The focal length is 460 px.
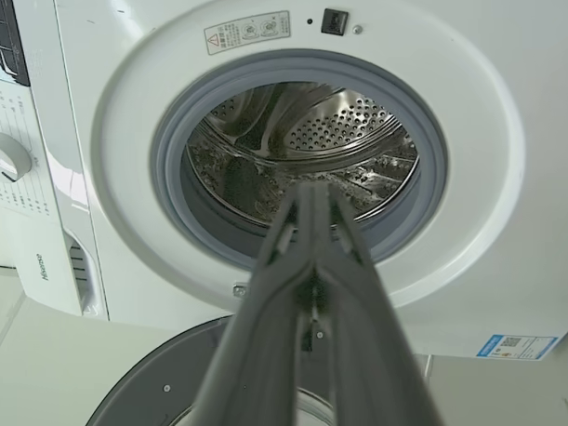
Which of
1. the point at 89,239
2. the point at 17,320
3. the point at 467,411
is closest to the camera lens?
the point at 89,239

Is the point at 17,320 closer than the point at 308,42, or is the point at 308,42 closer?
the point at 308,42

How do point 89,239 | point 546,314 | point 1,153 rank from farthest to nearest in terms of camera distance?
point 546,314 → point 89,239 → point 1,153

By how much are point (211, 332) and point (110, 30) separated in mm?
396

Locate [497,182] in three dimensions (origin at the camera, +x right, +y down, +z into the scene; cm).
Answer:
(25.1, -3.5, 52.9)

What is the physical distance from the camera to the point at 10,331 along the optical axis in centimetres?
138.7

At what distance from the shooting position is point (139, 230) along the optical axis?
610mm

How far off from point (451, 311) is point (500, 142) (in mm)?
294

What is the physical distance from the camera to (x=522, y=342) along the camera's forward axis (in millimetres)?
742

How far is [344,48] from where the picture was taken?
426mm

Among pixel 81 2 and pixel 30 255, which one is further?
pixel 30 255

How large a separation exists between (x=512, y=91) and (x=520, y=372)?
67.9 centimetres

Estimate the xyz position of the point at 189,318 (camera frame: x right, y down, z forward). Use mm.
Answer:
(-143, 158, 715)

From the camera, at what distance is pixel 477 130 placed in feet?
1.58

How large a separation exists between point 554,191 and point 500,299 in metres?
0.21

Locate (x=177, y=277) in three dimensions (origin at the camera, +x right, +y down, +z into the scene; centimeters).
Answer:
(-15.1, 9.1, 66.7)

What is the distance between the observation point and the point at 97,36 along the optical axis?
1.343 feet

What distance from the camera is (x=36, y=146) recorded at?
0.51 metres

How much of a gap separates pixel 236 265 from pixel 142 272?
0.416ft

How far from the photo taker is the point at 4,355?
52.15 inches

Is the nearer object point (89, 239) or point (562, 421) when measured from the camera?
point (89, 239)

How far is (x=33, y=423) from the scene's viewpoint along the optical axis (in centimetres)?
118.8

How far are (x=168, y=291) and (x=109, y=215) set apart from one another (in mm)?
157
